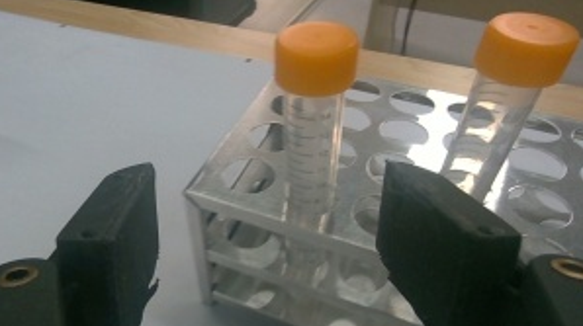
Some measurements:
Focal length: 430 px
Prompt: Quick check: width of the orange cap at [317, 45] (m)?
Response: 0.019 metres.

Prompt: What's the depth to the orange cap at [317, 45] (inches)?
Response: 4.0 inches.

